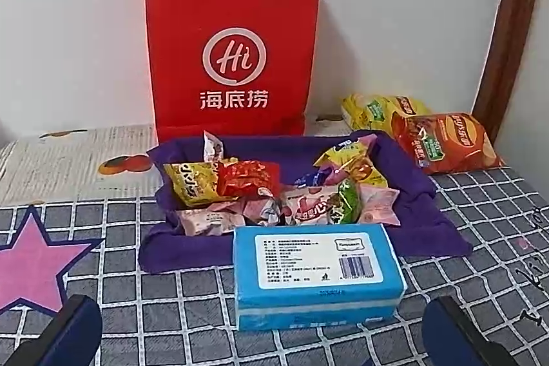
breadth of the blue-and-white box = 9.8 centimetres.
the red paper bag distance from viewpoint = 48.4 centimetres.
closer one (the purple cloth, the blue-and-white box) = The blue-and-white box.
